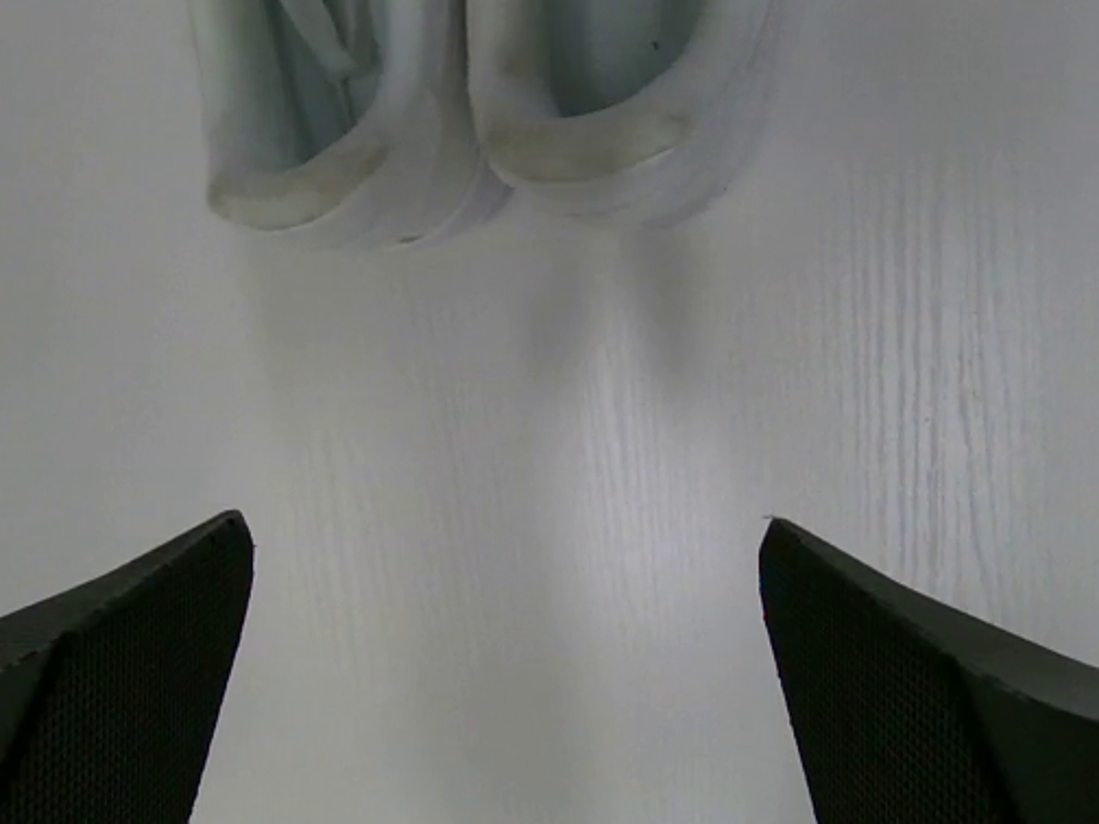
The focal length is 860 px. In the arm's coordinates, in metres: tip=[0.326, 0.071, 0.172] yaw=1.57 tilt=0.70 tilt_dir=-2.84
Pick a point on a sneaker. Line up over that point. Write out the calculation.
Sneaker: at (323, 7)
Spot straight below the gripper: (619, 391)
Gap right in the image ≈ -0.078 m
Gap up in the image ≈ 0.114 m
Image right, in the arm's axes = (cos(yaw), sin(yaw)) = (cos(1.57), sin(1.57)) = (0.001, 1.000)
Image up, in the arm's axes = (-sin(yaw), cos(yaw)) = (-1.000, 0.001)
Move = gap right × image right + gap up × image up = -0.078 × (0.001, 1.000) + 0.114 × (-1.000, 0.001) = (-0.114, -0.078) m
Target = tip + move = (0.326, 0.071) + (-0.114, -0.078) = (0.212, -0.007) m
Length of the move = √((-0.114)² + (-0.078)²) = 0.138 m
Already lined up (within 0.02 m)? 0.138 ≥ 0.02, so no
